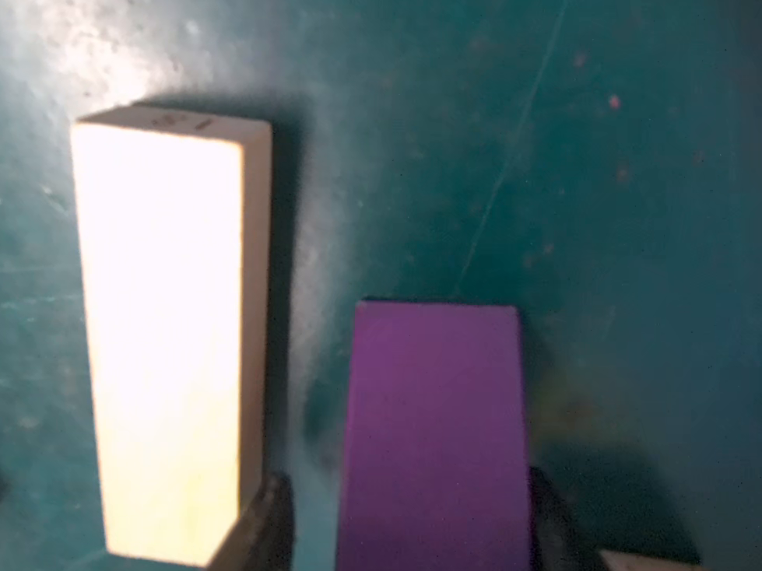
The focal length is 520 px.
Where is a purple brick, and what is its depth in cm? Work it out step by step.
Position in the image: (436, 510)
Edge pixels: (345, 454), (527, 461)
Size in pixels = sqrt((527 - 345)^2 + (461 - 454)^2) = 182 px
Actual size: about 2.8 cm
Depth = focal length * actual size / size in pixels = 520 * 2.8 / 182 = 8.0 cm
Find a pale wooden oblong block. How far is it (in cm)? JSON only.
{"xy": [171, 169], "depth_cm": 7.2}
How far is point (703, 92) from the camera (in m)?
0.080
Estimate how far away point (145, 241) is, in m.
0.076
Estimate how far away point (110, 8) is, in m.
0.081
